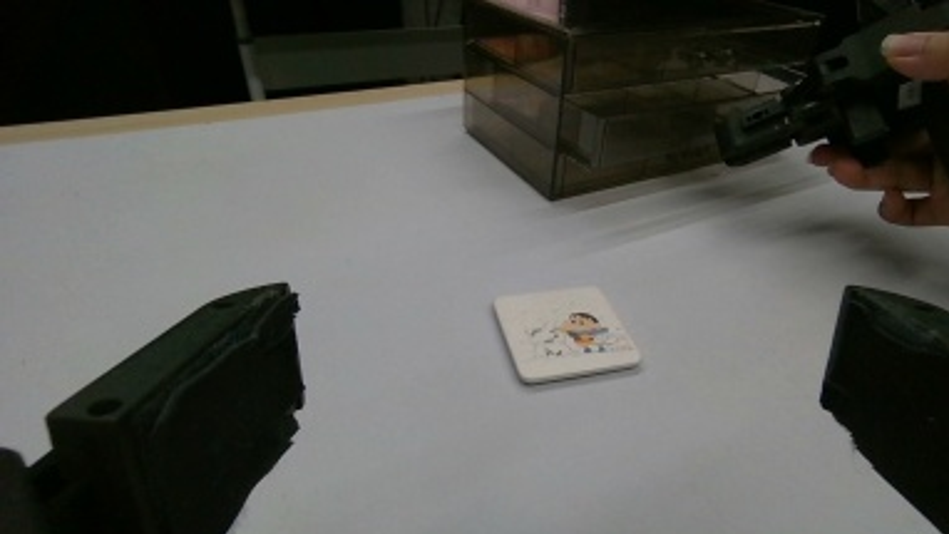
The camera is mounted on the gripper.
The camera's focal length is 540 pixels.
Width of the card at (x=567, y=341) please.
56 millimetres
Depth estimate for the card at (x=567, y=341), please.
248 millimetres
